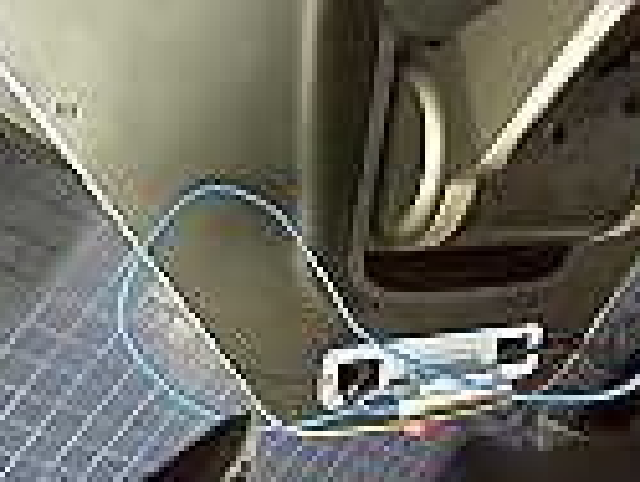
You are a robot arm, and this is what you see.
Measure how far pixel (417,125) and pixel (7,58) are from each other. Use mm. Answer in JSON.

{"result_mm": 227}

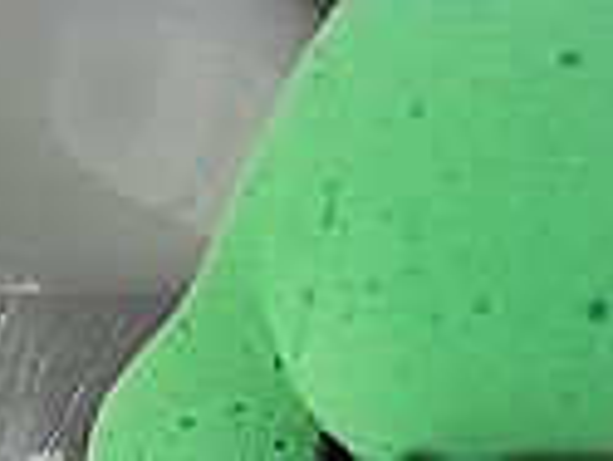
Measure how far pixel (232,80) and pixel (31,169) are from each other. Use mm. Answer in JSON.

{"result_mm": 162}

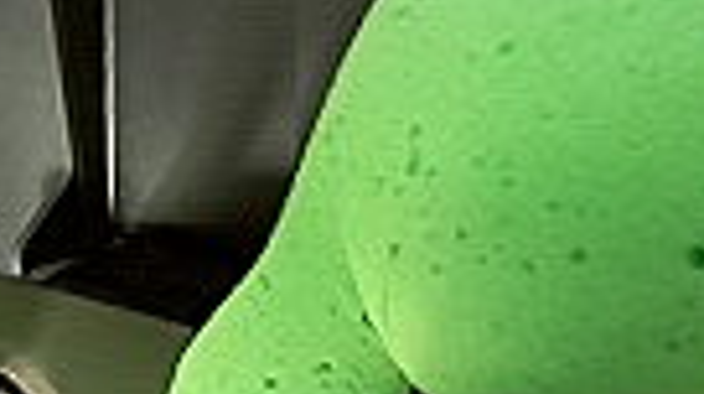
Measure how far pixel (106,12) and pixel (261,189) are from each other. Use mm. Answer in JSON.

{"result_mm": 181}

